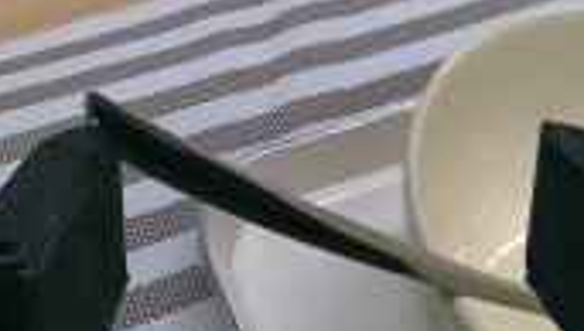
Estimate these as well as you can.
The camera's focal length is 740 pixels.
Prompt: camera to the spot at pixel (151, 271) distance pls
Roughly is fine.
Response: 20 cm

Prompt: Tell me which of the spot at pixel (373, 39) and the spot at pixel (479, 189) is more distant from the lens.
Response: The spot at pixel (373, 39)

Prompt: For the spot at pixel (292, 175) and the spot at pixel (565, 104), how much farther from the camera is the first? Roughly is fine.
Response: 3 cm

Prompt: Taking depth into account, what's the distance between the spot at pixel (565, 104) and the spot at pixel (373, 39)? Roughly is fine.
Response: 10 cm

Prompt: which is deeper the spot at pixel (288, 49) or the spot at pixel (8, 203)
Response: The spot at pixel (288, 49)

